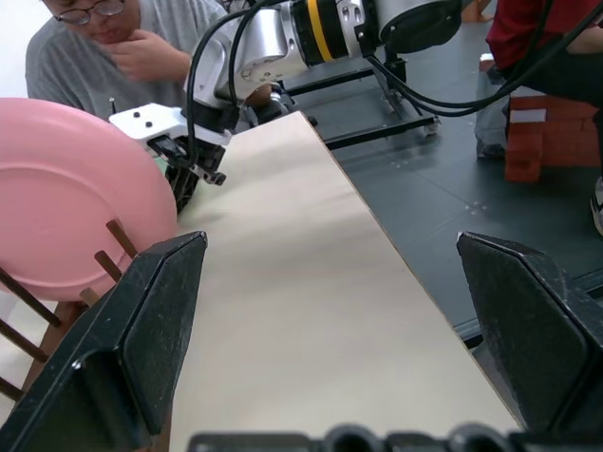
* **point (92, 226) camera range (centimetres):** 30.1
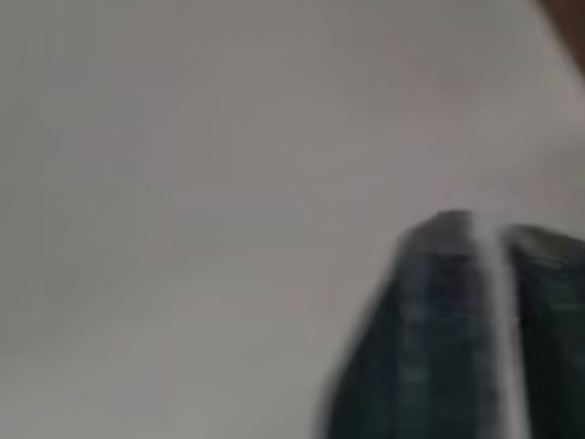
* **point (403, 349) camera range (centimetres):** 7.1
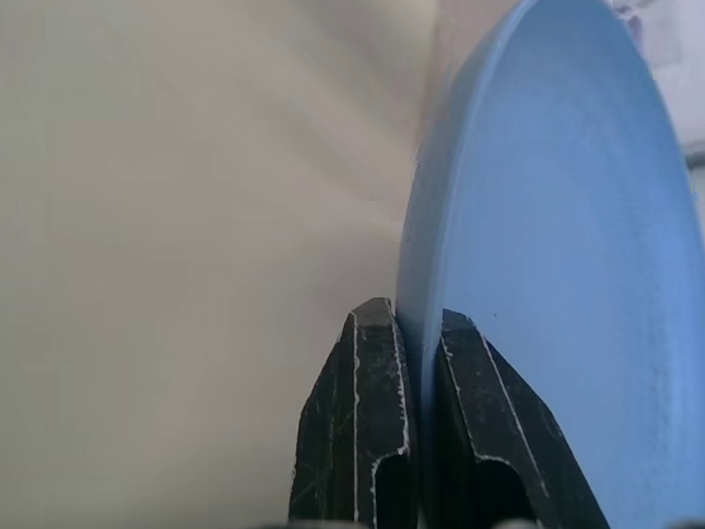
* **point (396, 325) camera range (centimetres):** 7.9
